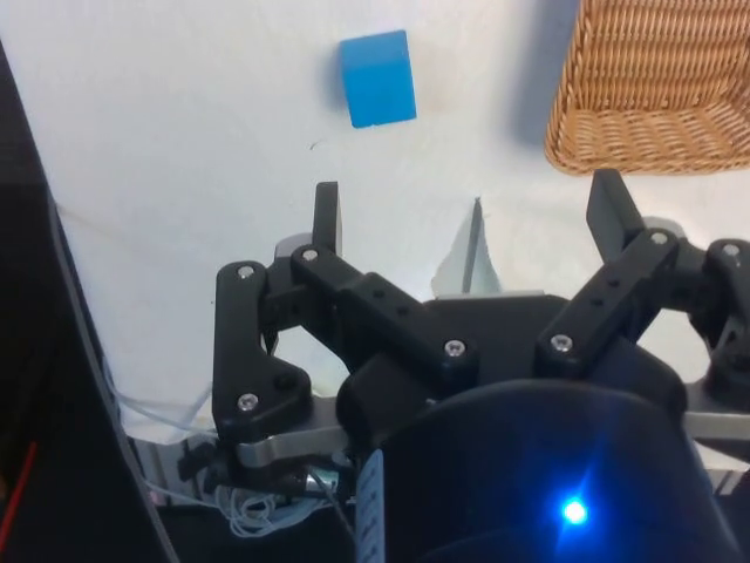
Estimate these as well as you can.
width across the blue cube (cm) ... 5.0
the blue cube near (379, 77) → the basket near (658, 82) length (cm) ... 22.6
